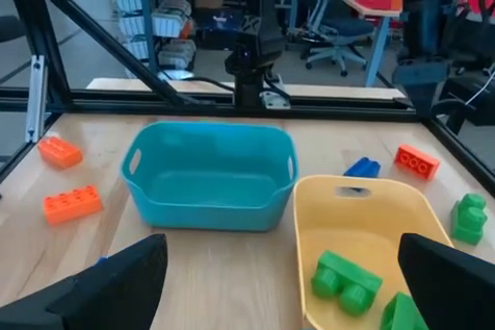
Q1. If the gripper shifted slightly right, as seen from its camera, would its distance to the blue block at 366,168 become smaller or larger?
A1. Smaller

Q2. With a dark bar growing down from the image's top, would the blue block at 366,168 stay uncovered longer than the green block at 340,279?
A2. No

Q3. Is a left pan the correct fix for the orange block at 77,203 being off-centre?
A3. Yes

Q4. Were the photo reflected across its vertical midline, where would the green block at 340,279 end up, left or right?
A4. Left

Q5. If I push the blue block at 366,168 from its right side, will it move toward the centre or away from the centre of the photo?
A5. Toward the centre

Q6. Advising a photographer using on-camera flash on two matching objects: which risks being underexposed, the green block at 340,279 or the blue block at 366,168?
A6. The blue block

